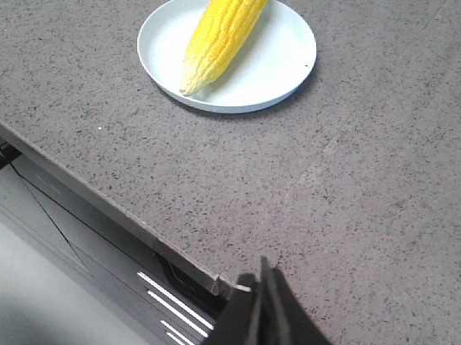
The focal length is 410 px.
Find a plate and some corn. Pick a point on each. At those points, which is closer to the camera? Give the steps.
Plate: at (275, 58), depth: about 44.5 cm
Corn: at (227, 22), depth: about 39.7 cm
Compare the depths: 39.7 < 44.5
Answer: corn
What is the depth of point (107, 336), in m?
1.094
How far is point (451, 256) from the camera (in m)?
0.335
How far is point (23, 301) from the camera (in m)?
1.124
